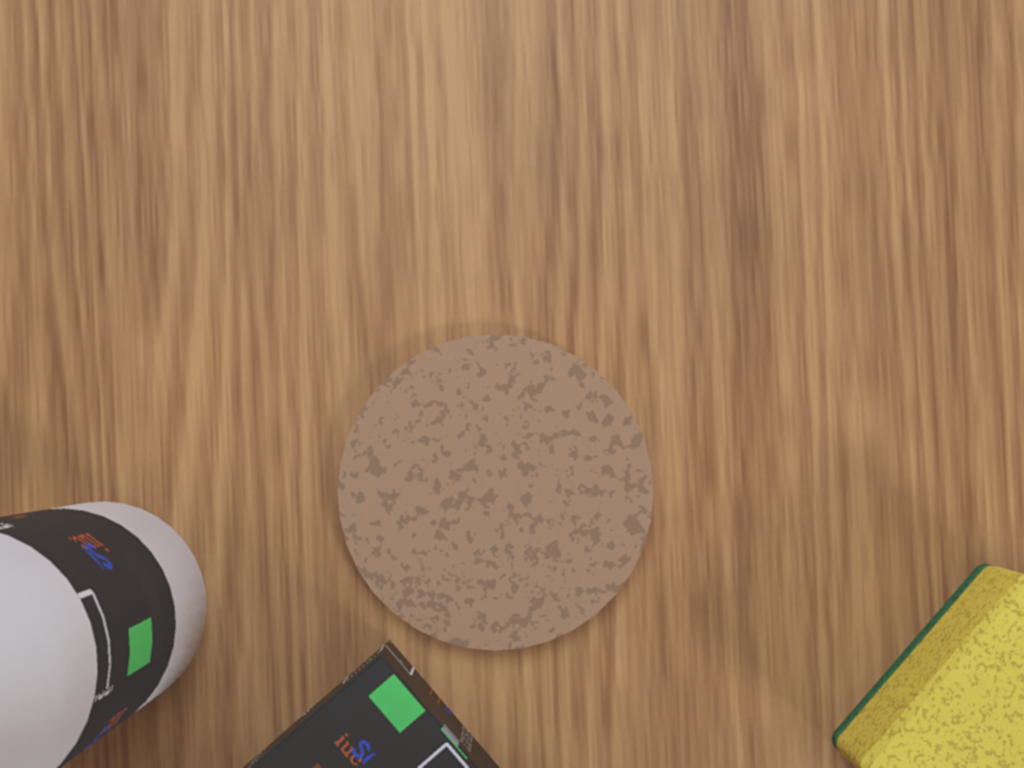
1. Check whether the distance from the camera to the coaster at (495, 492) exceeds 69 cm. True or false?
False
2. What is the depth value of point (448, 747) (centimeters)? Digits only.
40.5
3. what is distance of point (166, 414) to the camera
(Unit: centimeters) Digits only.
43.8
